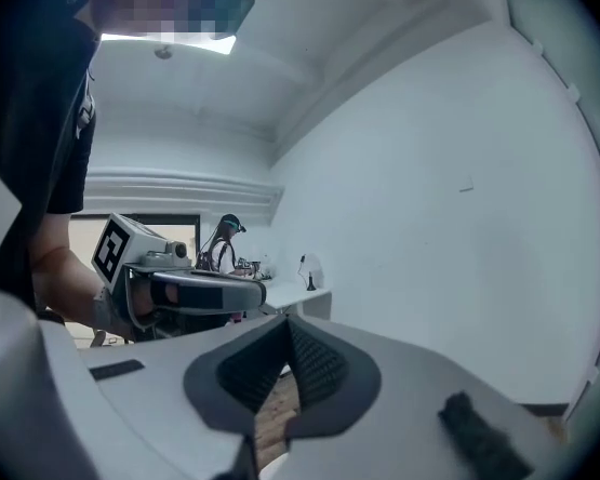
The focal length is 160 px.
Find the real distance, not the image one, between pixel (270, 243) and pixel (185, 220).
Straight line: 54.6 inches.

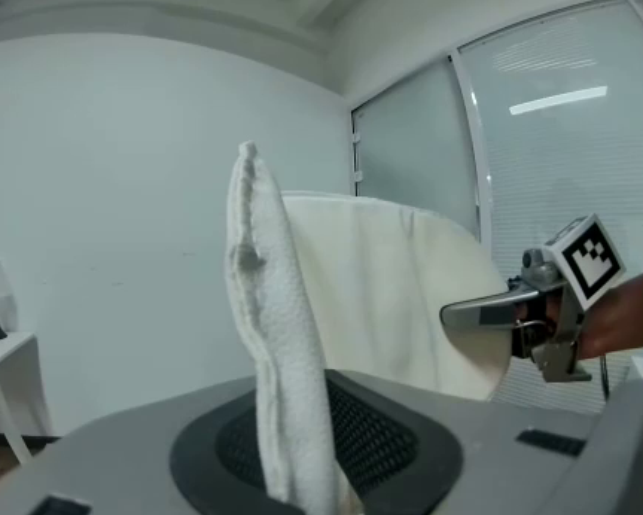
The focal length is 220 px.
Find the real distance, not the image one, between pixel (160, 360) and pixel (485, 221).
Straight line: 77.8 inches.

